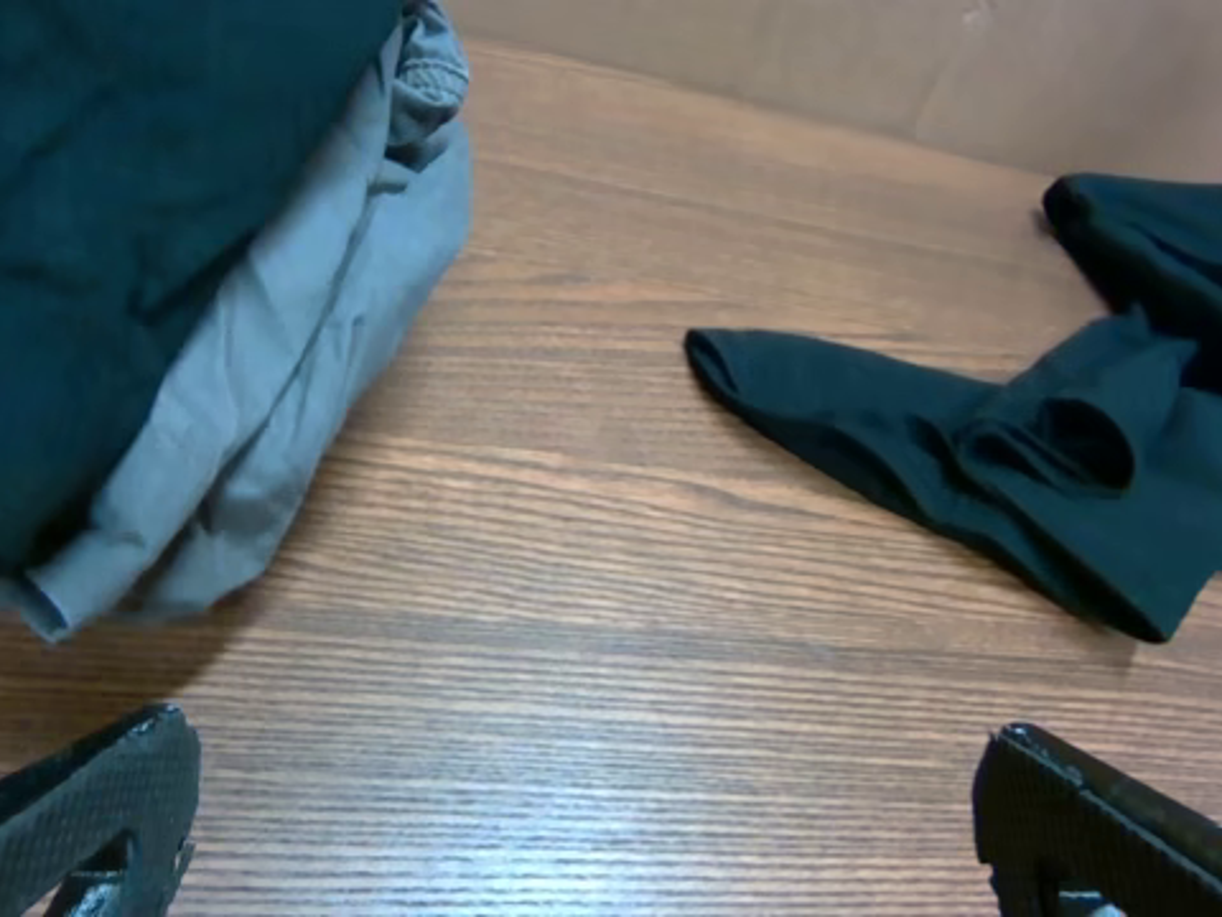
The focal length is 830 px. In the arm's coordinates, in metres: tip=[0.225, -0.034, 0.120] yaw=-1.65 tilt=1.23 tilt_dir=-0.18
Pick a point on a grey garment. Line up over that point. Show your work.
Grey garment: at (316, 306)
Spot straight below the gripper: below the image
Gap right in the image: about -0.055 m
Gap up in the image: about 0.120 m
Image right, in the arm's axes = (cos(yaw), sin(yaw)) = (cos(-1.65), sin(-1.65)) = (-0.079, -0.997)
Image up, in the arm's axes = (-sin(yaw), cos(yaw)) = (0.997, -0.079)
Move = gap right * image right + gap up * image up = -0.055 * (-0.079, -0.997) + 0.120 * (0.997, -0.079) = (0.124, 0.045) m
New position = tip + move = (0.225, -0.034) + (0.124, 0.045) = (0.349, 0.011) m
Distance to move = sqrt(0.124^2 + 0.045^2) = 0.132 m
Lined up before moving (within 0.02 m)? 0.132 >= 0.02, so no
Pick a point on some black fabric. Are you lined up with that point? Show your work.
Black fabric: at (1187, 454)
Spot straight below the gripper: below the image
Gap right in the image: about 0.310 m
Gap up in the image: about 0.217 m
Image right, in the arm's axes = (cos(yaw), sin(yaw)) = (cos(-1.65), sin(-1.65)) = (-0.079, -0.997)
Image up, in the arm's axes = (-sin(yaw), cos(yaw)) = (0.997, -0.079)
Move = gap right * image right + gap up * image up = 0.310 * (-0.079, -0.997) + 0.217 * (0.997, -0.079) = (0.192, -0.326) m
New position = tip + move = (0.225, -0.034) + (0.192, -0.326) = (0.417, -0.360) m
Distance to move = sqrt(0.192^2 + (-0.326)^2) = 0.378 m
Lined up (within 0.02 m)? 0.378 >= 0.02, so no
